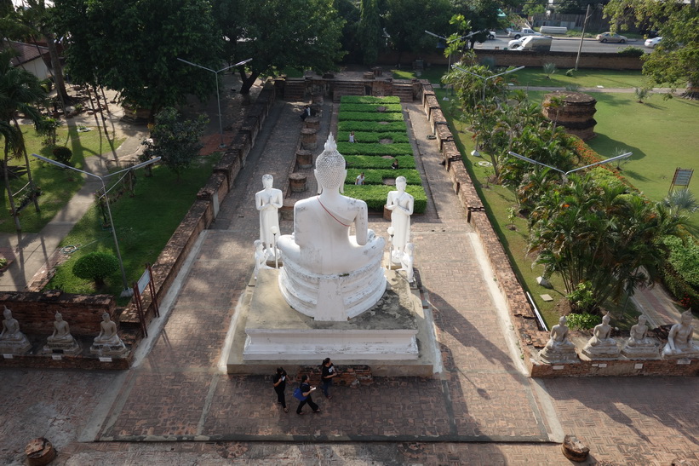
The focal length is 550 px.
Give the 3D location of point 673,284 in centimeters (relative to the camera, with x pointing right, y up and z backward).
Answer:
(911, -146, -1559)

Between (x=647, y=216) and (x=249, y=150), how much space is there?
55.2 ft

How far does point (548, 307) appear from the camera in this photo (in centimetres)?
1491

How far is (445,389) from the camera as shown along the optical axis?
466 inches

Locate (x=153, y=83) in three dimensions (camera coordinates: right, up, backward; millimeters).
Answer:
(-8265, 6288, -23359)

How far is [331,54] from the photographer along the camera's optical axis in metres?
30.3

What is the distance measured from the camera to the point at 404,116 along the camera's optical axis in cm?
3075

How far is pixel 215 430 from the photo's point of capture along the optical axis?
10766 millimetres

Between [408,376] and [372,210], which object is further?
[372,210]

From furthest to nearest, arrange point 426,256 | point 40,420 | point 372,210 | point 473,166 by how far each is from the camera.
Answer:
point 473,166, point 372,210, point 426,256, point 40,420

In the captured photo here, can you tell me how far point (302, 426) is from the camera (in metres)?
10.9

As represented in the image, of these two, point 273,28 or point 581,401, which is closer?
point 581,401

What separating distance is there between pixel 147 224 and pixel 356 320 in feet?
32.2

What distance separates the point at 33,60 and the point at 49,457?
99.0 ft

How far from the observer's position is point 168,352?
1275cm

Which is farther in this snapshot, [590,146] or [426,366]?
[590,146]

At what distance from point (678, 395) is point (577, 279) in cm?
354

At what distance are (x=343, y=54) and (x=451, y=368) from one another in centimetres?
2404

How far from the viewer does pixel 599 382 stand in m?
12.1

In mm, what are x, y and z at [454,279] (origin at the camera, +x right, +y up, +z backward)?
(2965, -1302, -15672)

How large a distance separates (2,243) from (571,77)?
37.2 m

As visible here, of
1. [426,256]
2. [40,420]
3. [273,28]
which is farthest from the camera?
[273,28]

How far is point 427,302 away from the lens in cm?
1440
